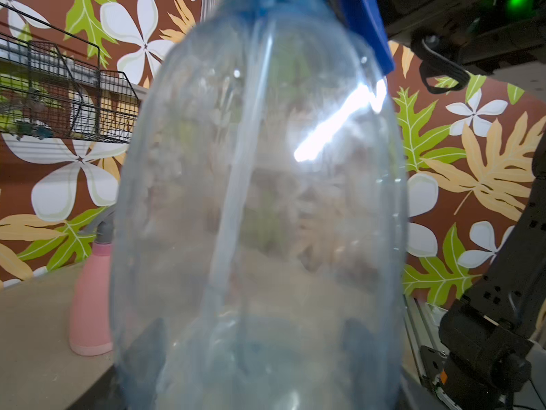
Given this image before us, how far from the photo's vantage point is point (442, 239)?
2.019 ft

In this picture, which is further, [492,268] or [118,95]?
[118,95]

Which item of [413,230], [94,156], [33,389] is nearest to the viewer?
[33,389]

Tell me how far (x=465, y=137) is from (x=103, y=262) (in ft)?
2.494

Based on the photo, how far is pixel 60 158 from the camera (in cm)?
45.0

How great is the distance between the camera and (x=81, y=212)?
512 millimetres

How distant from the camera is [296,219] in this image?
0.254 ft

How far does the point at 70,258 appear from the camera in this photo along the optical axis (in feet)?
1.677

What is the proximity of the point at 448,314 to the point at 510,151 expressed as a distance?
0.408 metres

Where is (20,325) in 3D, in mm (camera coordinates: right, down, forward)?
(-393, 176, 328)

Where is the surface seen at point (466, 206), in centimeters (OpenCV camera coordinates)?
(46.0, 0.3, 58.5)

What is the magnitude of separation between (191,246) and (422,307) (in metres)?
0.731

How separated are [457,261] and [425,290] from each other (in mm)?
107

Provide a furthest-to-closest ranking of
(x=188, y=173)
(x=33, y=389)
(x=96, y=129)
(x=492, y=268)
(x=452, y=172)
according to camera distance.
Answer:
1. (x=452, y=172)
2. (x=96, y=129)
3. (x=492, y=268)
4. (x=33, y=389)
5. (x=188, y=173)

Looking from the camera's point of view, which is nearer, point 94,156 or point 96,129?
point 96,129

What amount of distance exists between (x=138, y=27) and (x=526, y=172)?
94.0 cm

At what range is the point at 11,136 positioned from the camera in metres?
0.372

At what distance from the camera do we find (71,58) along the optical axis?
400 mm

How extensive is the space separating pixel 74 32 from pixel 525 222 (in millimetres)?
813

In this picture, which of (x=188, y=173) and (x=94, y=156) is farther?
(x=94, y=156)

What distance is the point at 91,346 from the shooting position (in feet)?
1.011

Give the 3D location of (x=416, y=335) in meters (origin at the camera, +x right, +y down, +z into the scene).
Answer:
(0.306, 0.261, 0.519)

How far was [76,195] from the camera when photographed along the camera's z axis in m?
0.494
